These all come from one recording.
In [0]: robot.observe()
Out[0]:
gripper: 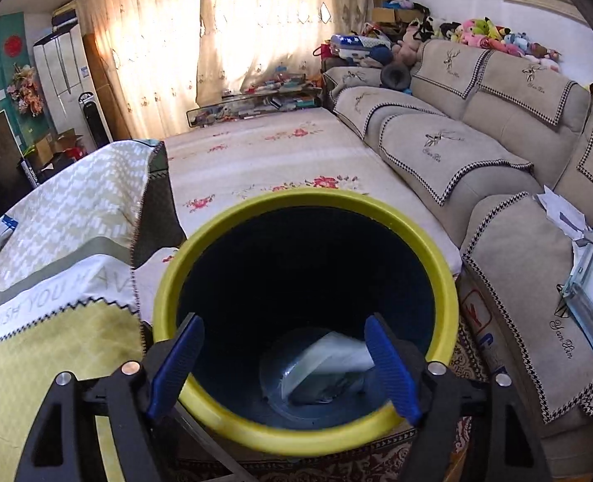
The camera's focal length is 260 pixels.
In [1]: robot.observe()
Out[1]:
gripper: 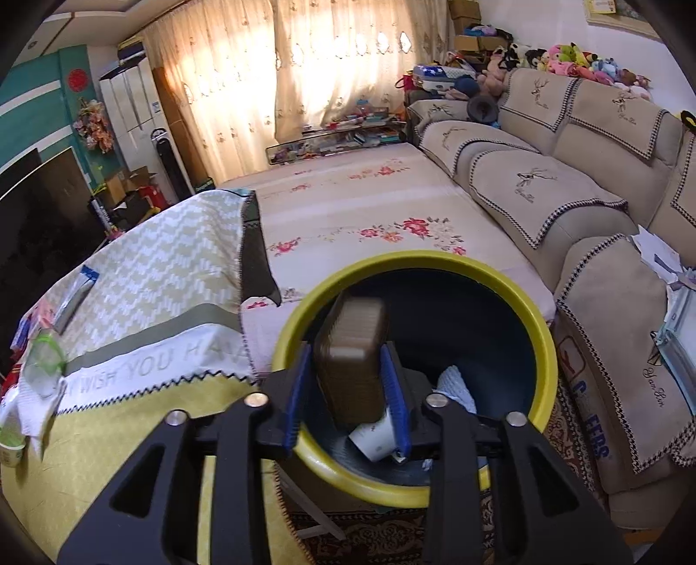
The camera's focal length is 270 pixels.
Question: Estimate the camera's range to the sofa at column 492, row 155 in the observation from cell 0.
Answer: Around 744 mm

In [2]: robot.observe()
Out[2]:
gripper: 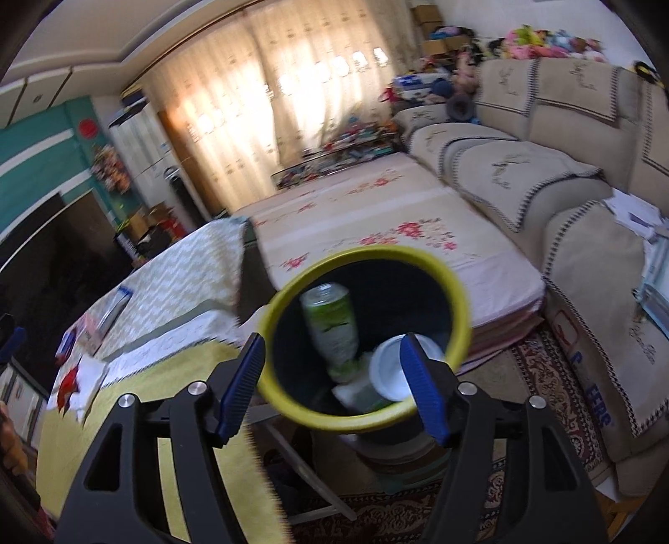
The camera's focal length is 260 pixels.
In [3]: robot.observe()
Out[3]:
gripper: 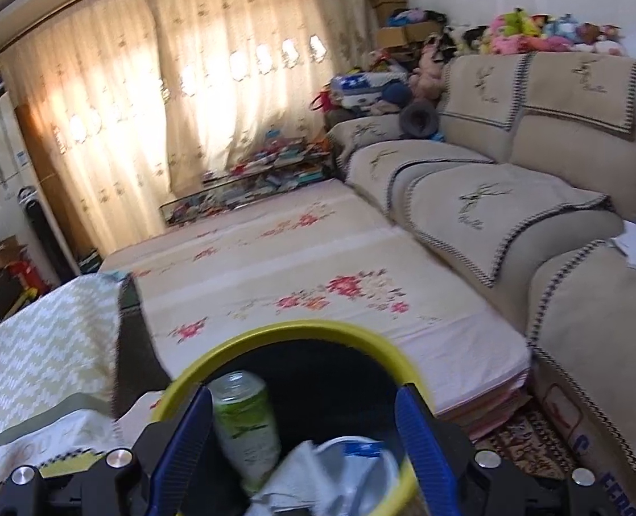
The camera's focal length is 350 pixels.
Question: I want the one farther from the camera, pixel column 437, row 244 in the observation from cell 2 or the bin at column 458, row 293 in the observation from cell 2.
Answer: Pixel column 437, row 244 in the observation from cell 2

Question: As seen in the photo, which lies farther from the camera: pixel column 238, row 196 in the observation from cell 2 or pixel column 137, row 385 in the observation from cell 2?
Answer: Pixel column 238, row 196 in the observation from cell 2

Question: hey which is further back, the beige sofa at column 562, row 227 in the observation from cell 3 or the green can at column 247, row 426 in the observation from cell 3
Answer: The beige sofa

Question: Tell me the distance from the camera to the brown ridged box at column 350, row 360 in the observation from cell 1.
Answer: Around 119 mm

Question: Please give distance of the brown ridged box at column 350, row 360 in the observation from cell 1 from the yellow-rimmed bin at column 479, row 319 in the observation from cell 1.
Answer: Around 202 mm

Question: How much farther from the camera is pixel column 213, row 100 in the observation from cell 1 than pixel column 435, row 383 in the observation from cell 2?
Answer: 1911 mm

